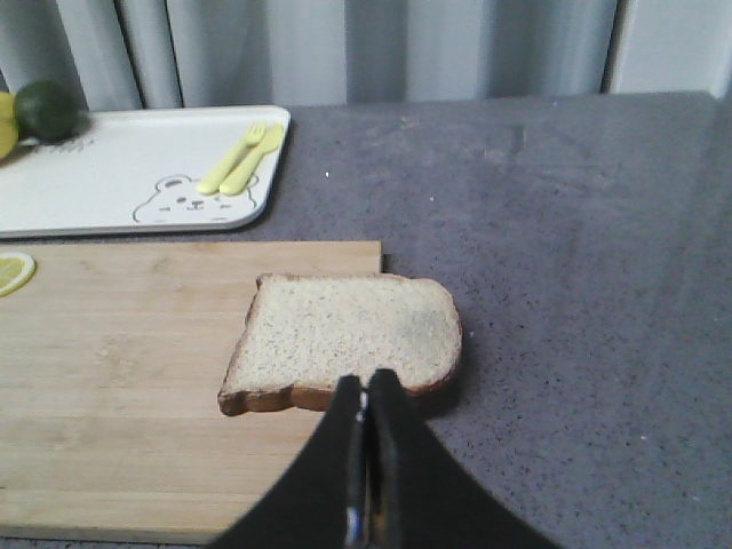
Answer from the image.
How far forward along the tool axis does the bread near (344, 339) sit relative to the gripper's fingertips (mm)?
about 210 millimeters

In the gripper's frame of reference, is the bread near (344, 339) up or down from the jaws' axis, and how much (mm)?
down by 96 millimeters

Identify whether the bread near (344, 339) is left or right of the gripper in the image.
left

